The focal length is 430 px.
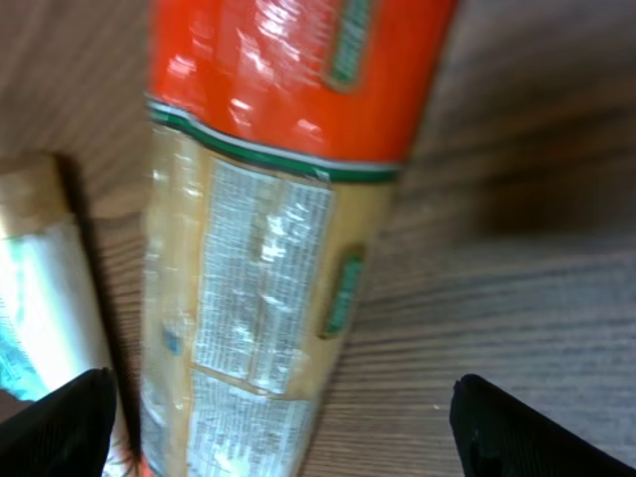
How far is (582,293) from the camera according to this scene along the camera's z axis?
122 mm

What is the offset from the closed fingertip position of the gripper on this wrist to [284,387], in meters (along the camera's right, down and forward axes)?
(-0.004, 0.015, 0.047)

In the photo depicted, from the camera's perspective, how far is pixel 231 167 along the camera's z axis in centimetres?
10.9

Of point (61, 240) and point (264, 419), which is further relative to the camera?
point (61, 240)

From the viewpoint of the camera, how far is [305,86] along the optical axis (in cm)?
9.7

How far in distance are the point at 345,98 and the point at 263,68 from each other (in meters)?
0.020

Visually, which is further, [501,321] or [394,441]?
[394,441]

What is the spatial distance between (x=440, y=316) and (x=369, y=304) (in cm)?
2.4

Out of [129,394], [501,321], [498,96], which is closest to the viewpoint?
[498,96]

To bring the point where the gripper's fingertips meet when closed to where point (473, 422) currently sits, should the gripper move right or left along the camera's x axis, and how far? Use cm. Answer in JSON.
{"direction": "right", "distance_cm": 3.8}

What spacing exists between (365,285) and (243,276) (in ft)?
0.151

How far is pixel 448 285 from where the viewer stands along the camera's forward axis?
13.7 cm

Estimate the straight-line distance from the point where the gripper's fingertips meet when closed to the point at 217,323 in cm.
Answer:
4.8

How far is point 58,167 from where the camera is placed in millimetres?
199

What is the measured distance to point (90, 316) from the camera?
0.204 meters

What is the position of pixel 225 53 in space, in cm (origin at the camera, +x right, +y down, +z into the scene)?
(-2.2, -4.3, 9.9)

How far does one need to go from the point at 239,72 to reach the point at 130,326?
0.543ft

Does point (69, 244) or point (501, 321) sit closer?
point (501, 321)

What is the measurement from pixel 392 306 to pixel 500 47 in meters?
0.083

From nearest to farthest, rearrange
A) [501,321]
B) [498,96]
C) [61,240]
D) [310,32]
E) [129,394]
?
[310,32]
[498,96]
[501,321]
[61,240]
[129,394]

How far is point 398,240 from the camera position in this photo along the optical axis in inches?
5.47

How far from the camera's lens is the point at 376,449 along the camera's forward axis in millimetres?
173

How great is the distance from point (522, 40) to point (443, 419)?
12.2 centimetres

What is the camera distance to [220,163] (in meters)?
0.110

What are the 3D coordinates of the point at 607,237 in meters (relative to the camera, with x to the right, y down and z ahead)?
(0.073, 0.000, 0.115)

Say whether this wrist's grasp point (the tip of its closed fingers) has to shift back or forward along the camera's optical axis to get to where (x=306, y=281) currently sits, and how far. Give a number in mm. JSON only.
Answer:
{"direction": "forward", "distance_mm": 27}

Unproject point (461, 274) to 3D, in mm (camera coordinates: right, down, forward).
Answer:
(43, 11, 134)
